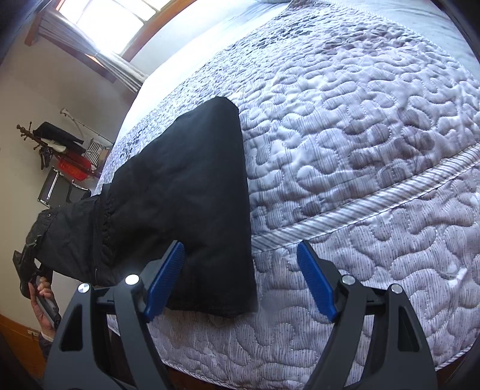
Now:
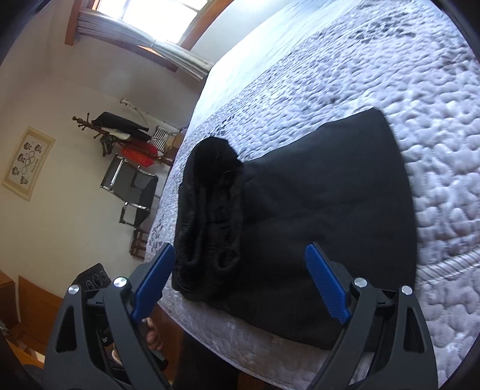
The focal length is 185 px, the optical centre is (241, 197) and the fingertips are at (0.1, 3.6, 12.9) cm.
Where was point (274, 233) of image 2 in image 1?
[131, 207]
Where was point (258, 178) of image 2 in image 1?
[132, 169]
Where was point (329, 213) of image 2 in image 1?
[161, 182]
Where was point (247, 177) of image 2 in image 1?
[126, 169]
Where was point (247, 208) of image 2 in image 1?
[120, 194]
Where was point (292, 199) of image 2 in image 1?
[145, 178]
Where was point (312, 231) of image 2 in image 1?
[150, 198]
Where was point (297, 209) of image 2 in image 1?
[145, 185]
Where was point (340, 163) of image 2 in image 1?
[176, 143]
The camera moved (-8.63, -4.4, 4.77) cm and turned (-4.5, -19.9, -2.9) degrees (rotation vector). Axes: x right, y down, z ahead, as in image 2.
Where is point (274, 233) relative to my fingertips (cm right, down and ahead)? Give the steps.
In image 1: (131, 207)
Lens distortion: too large to triangulate
Depth by eye ≈ 17.2 cm
Right of the camera = (x − centre x) × depth / focal length = (274 − 241) × 17.2 / 185 = 3.1 cm
Down from the camera = (y − centre y) × depth / focal length = (233 − 197) × 17.2 / 185 = 3.3 cm
From the fingertips = (right, down, depth) − fingertips = (3.1, 3.3, 17.2) − (0.1, 3.6, 12.9) = (3.0, -0.3, 4.3) cm
Between the fingers? no
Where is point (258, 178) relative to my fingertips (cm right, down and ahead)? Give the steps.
In image 1: (132, 169)
Lens distortion: too large to triangulate
Depth by eye ≈ 21.1 cm
Right of the camera = (x − centre x) × depth / focal length = (258 − 241) × 21.1 / 185 = 1.9 cm
Down from the camera = (y − centre y) × depth / focal length = (178 − 197) × 21.1 / 185 = -2.2 cm
From the fingertips = (right, down, depth) − fingertips = (1.9, -2.2, 21.1) − (0.1, 3.6, 12.9) = (1.8, -5.8, 8.2) cm
Between the fingers? no
